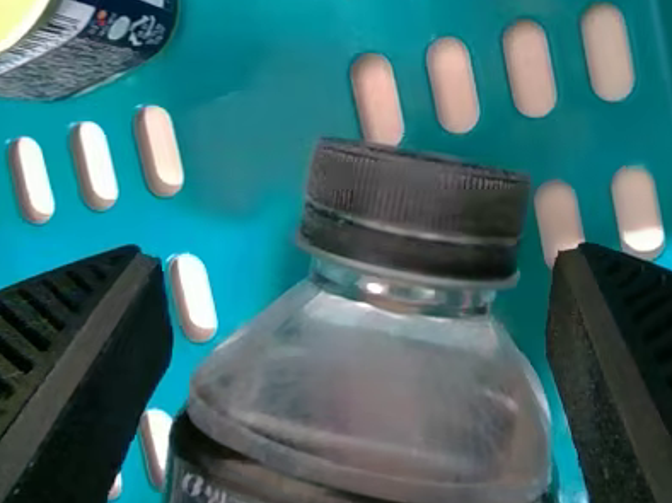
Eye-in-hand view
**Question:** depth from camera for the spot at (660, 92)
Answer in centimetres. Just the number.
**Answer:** 14.0

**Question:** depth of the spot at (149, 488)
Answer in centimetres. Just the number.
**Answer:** 18.6

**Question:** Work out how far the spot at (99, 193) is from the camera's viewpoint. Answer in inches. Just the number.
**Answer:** 6.9

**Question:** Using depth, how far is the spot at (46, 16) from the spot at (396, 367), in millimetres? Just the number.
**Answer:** 83

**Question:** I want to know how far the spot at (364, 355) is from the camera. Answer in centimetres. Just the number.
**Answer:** 10.9

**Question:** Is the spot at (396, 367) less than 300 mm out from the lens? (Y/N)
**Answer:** Y

